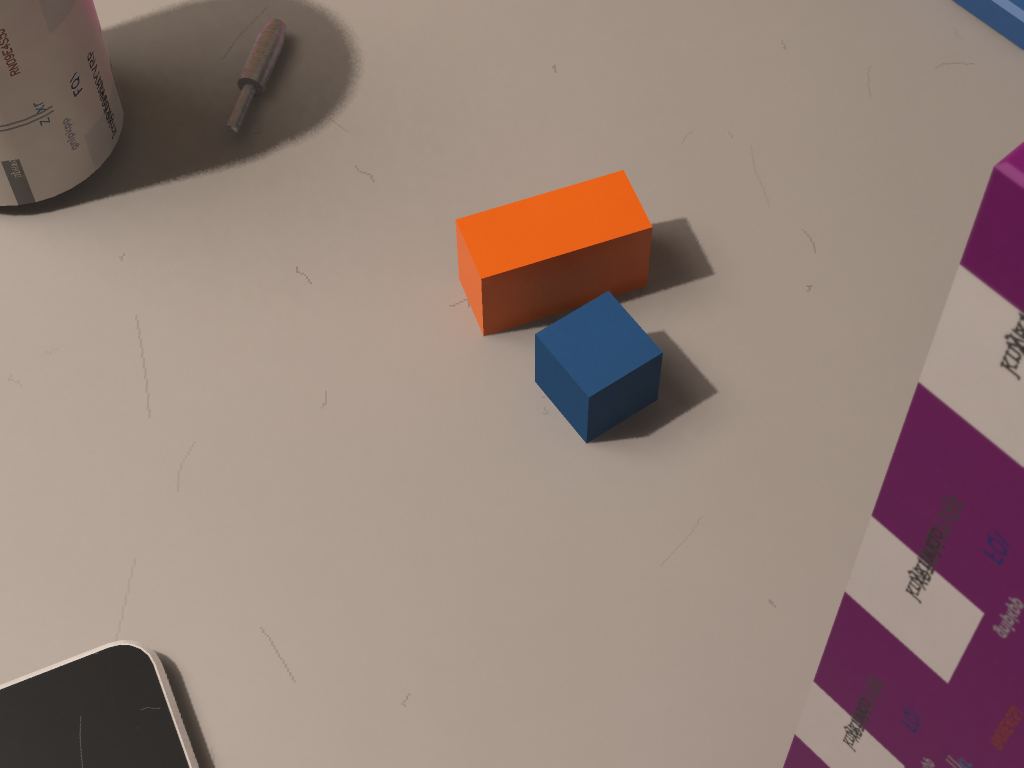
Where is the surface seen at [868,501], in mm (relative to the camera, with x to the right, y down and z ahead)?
(95, 31, 475)

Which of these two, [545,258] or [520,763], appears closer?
[520,763]

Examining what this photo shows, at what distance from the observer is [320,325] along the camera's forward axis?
50.6 cm

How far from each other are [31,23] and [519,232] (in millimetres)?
140

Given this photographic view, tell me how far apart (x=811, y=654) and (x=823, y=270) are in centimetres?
12.0

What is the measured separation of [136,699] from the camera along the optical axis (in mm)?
439

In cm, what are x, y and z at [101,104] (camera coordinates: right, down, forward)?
(-11.9, -8.1, 51.7)

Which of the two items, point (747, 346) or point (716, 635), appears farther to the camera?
point (747, 346)

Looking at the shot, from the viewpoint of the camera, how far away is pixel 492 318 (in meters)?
0.497

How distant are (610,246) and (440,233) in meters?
0.059

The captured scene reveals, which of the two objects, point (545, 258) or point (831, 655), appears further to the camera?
point (545, 258)

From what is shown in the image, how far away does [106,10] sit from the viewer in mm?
570

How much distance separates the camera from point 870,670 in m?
0.276

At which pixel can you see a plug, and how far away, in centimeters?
[257,70], 54.6 centimeters

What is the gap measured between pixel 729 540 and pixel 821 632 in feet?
0.112

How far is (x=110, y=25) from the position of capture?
56.7 cm

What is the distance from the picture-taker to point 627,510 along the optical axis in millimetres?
474

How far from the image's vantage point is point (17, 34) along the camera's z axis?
469mm
